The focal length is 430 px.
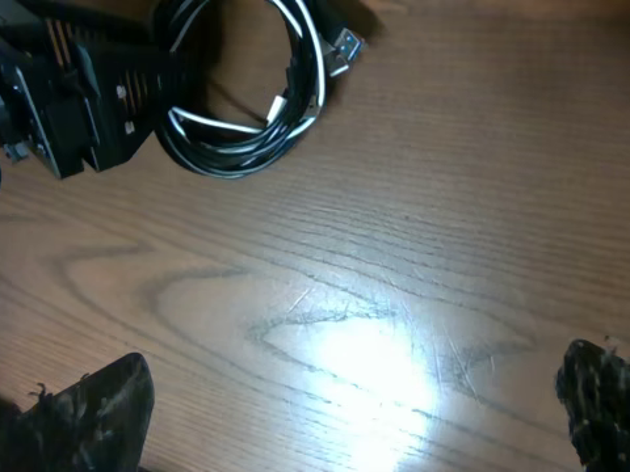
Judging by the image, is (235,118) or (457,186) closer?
(457,186)

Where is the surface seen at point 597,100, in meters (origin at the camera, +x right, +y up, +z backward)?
(0.150, 0.072, -0.214)

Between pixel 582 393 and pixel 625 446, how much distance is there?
0.01 m

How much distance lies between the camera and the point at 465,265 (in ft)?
0.83

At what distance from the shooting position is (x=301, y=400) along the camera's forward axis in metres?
0.31

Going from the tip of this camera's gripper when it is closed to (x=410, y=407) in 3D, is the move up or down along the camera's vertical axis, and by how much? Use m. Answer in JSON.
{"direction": "down", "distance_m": 0.081}

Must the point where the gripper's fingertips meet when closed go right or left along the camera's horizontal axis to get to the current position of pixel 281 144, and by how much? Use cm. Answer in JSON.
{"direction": "left", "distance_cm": 2.7}

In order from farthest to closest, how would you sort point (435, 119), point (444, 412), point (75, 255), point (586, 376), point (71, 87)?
1. point (75, 255)
2. point (444, 412)
3. point (435, 119)
4. point (71, 87)
5. point (586, 376)

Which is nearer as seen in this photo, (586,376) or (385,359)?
(586,376)

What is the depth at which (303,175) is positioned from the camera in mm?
281

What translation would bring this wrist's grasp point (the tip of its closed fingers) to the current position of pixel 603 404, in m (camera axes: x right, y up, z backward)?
(0.048, 0.002, 0.018)

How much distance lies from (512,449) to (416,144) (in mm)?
201

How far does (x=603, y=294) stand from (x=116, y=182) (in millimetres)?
342

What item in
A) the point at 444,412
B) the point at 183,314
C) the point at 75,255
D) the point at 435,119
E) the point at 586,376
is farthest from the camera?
the point at 75,255

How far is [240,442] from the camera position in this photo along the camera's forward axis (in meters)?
0.34

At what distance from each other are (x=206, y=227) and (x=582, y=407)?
10.63 inches

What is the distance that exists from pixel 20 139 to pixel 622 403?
267mm

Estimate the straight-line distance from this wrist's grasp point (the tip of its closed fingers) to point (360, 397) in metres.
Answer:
0.22

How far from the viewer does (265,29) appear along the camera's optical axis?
0.27 metres

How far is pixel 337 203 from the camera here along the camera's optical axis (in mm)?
276

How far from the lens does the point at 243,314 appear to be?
31.7cm

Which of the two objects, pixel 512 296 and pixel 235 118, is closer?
pixel 512 296

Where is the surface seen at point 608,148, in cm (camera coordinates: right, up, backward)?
(15.7, 4.7, -21.5)

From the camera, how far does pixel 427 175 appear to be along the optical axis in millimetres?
252

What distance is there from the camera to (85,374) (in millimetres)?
389

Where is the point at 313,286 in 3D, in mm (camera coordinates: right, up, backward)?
(-1, -34, -293)

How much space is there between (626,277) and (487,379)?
0.10 meters
